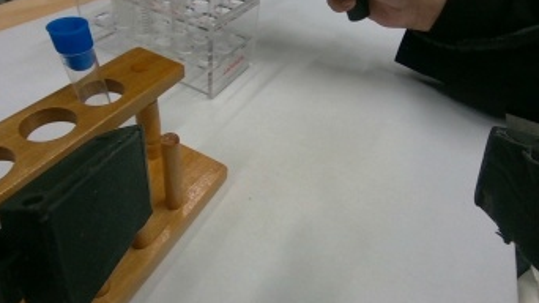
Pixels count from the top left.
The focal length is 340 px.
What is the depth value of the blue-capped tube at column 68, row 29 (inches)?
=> about 5.8 inches
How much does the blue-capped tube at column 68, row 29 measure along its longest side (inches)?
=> about 1.7 inches
